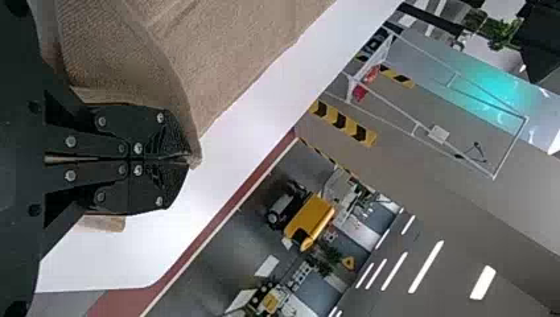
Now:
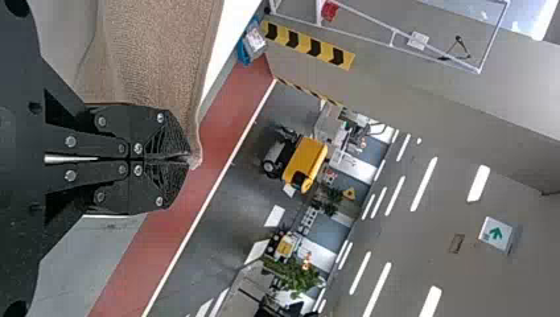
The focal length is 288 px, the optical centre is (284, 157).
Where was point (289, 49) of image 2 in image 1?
[317, 117]
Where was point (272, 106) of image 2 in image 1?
[289, 161]
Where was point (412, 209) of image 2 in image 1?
[411, 290]
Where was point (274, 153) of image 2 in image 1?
[280, 205]
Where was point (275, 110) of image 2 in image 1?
[291, 165]
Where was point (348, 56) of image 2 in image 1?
[370, 135]
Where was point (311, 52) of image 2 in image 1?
[336, 124]
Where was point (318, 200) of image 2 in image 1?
[315, 256]
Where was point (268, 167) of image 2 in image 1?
[273, 218]
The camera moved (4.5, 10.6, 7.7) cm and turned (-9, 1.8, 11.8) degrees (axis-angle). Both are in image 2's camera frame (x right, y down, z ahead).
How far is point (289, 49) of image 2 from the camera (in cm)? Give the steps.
In image 1: (317, 117)
Lens distortion: small
With the camera's turn undone = (317, 117) rotated by (9, -1.8, -11.8) degrees = (295, 65)
Disparity in y = 65 - 49 = 16 px
Pixels from centre = 65 - 157 = -92 px
Depth = (focal length · move down - pixels from centre · move ahead) / disparity = (288 · 10.6 - (-92) · 7.7) / 16 = (3052.8 - (-708.4)) / 16 = 3761.2 / 16 = 235.1 cm
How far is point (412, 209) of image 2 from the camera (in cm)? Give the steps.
In image 1: (411, 290)
Lens distortion: small
With the camera's turn undone = (411, 290) rotated by (9, -1.8, -11.8) degrees = (413, 212)
Disparity in y = 212 - 209 = 3 px, too small to triangulate
Depth ≈ 606.9 cm
